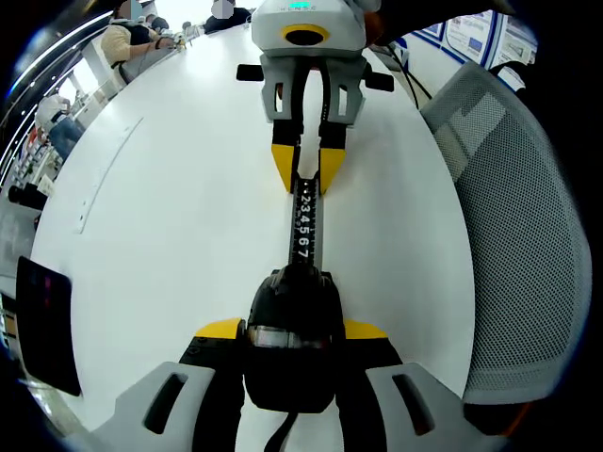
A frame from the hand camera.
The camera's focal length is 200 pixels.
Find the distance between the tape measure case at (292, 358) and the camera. 2.9 inches
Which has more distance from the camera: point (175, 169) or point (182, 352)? point (175, 169)
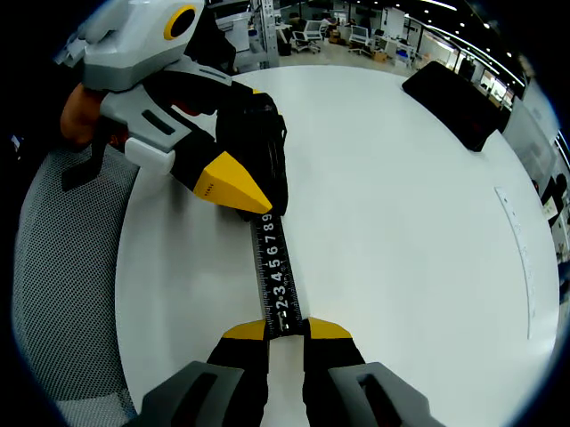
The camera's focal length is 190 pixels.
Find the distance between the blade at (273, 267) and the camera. 4.8 inches
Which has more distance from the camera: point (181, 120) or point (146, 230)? point (146, 230)
